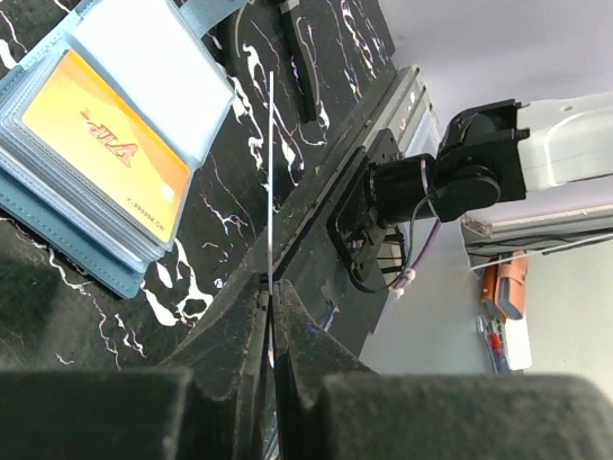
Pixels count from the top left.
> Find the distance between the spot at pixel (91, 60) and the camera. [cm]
~22.4 cm
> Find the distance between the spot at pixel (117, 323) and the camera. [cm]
~22.8 cm
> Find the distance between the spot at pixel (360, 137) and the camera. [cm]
~50.7 cm
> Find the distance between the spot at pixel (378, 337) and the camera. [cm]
~46.3 cm
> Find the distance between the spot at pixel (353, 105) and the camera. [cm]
~50.6 cm
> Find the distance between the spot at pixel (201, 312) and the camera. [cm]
~27.7 cm
